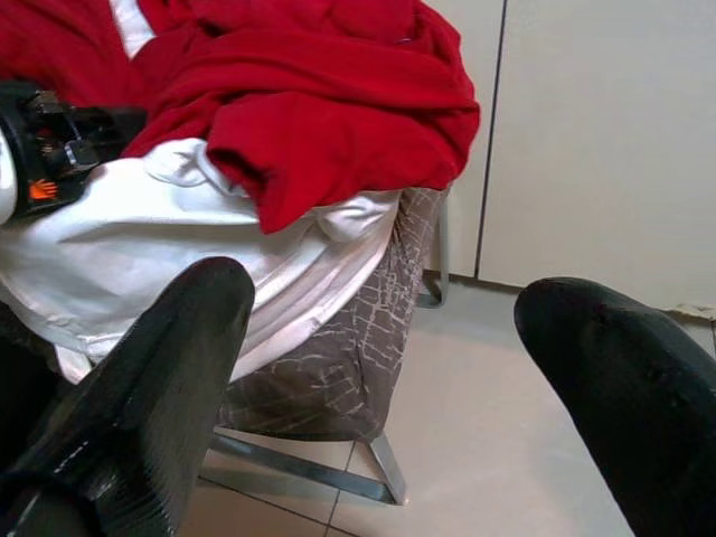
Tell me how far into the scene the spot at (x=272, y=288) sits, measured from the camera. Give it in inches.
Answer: Maybe 12.2 inches.
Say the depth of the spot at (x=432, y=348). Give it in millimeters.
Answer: Depth: 815 millimeters.
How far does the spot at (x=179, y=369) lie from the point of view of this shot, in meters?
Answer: It's about 0.066 meters away.
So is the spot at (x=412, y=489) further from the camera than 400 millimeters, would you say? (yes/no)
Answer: Yes
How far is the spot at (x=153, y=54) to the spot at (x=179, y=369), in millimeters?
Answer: Straight line: 279 millimeters.
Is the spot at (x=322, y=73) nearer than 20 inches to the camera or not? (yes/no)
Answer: Yes
